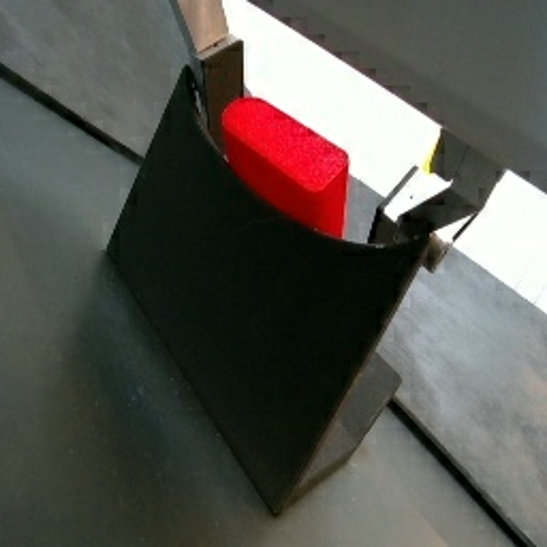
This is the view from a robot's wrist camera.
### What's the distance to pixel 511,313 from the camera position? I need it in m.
0.354 metres.

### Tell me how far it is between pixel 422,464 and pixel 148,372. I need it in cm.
20.6 centimetres.

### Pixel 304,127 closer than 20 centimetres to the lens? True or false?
True.

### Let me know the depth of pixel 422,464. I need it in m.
0.233 metres.

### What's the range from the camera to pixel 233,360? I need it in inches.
4.5 inches.

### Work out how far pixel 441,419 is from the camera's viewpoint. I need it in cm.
28.4 centimetres.

